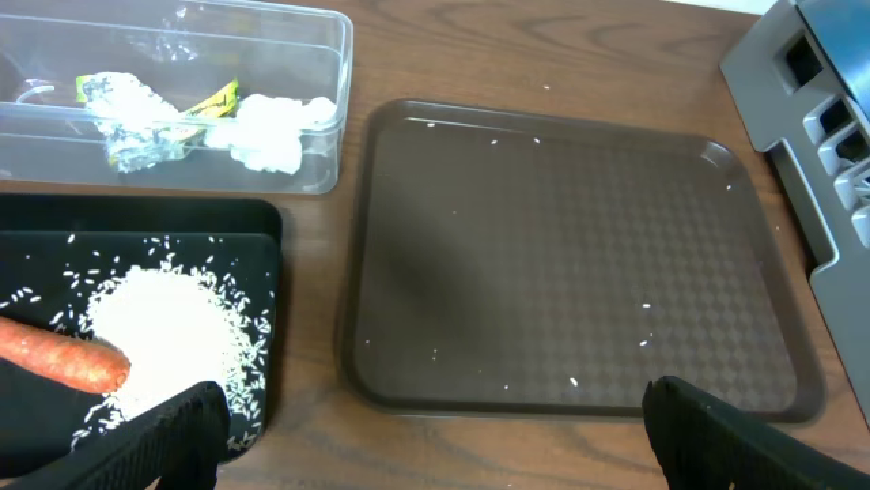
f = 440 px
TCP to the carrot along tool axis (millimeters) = 155
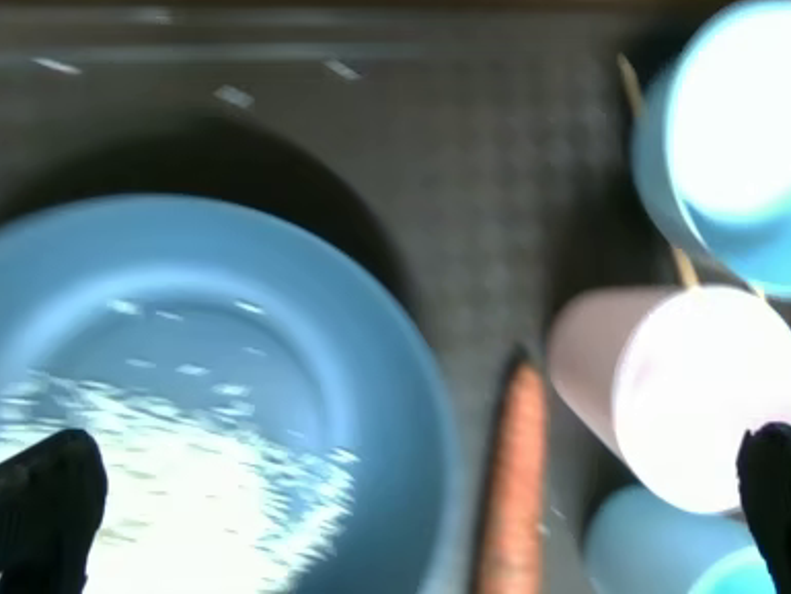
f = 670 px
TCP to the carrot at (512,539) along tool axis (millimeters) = 121
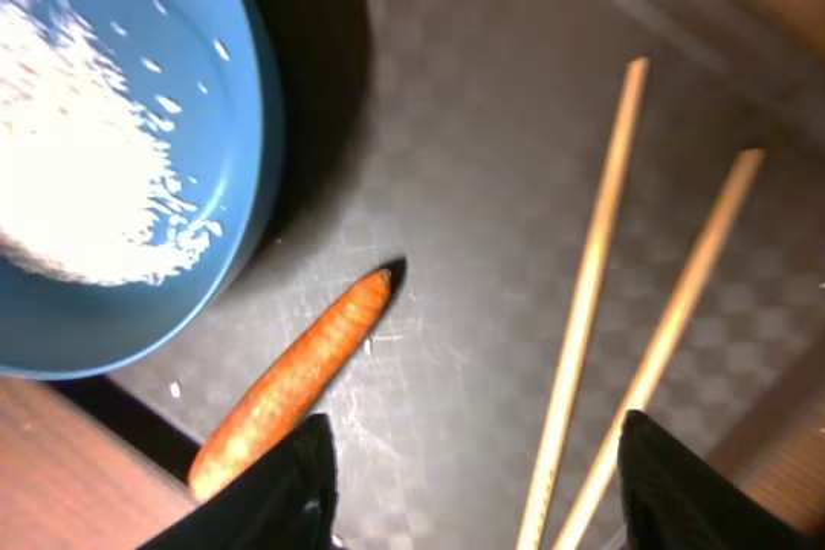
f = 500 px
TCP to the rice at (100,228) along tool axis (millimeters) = 138
